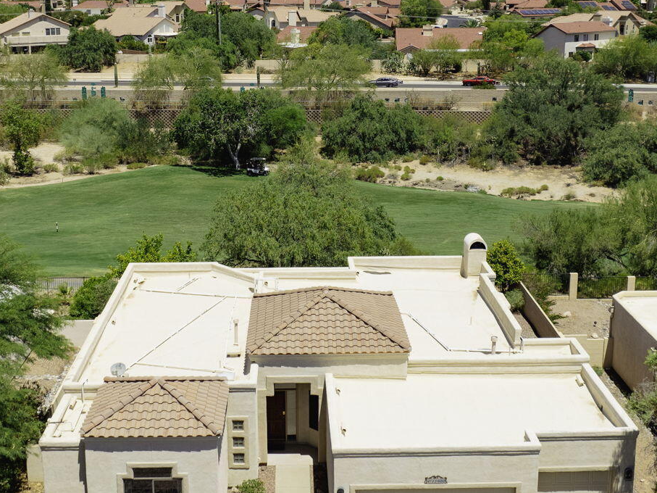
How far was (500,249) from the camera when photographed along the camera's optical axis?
39562mm

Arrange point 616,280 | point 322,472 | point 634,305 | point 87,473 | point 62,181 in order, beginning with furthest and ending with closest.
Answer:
1. point 62,181
2. point 616,280
3. point 634,305
4. point 322,472
5. point 87,473

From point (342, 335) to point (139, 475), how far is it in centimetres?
657

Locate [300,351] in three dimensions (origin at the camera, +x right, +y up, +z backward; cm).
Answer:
(-75, -268, -2391)

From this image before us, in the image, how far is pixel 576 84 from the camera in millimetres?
73082

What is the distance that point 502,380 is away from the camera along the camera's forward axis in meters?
24.6

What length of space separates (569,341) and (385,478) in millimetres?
8686

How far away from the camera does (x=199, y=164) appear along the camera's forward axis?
234 ft

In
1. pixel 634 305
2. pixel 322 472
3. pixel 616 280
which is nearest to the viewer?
pixel 322 472

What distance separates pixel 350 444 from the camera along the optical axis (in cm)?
2122

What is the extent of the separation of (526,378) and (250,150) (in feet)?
158

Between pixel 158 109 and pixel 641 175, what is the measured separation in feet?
129

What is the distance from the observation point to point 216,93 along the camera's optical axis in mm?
70514

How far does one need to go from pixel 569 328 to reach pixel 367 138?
3930 centimetres

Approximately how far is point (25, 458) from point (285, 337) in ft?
23.3

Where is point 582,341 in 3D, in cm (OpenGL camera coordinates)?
(880, -326, -3257)

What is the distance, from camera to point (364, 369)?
24.1 metres

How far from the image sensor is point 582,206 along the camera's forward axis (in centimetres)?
5715

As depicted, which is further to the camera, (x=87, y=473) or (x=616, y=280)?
(x=616, y=280)

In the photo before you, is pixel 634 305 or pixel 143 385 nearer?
pixel 143 385

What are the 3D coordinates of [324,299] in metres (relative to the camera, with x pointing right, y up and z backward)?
(-0.14, -1.43, -25.56)

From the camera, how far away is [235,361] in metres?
24.3
